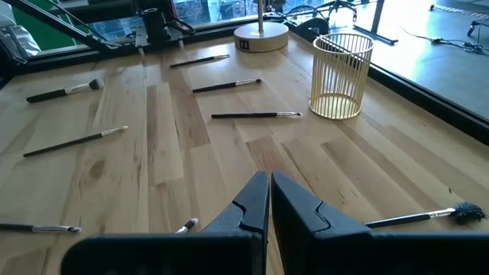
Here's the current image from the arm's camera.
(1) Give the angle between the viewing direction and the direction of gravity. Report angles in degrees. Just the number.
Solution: 51
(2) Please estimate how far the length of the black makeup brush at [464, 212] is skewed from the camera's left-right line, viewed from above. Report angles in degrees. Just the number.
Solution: 8
